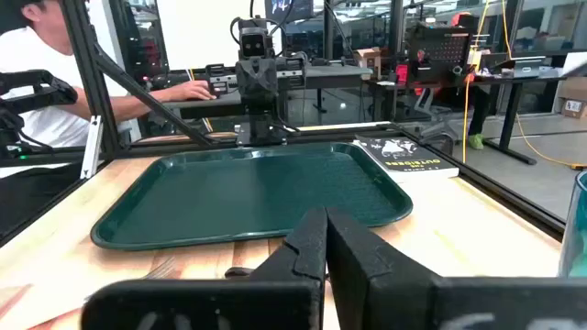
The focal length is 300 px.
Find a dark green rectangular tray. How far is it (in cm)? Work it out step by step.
Location: (216, 196)
Endpoints: (113, 206), (391, 179)
Size in pixels = sqrt((391 - 113)^2 + (206 - 179)^2) = 279 px
Real size ≈ 44.5 cm
Depth = focal length * real size / size in pixels = 300 * 44.5 / 279 = 47.8 cm
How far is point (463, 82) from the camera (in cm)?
230.1
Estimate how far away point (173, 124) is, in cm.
72.0
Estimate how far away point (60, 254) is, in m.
0.388
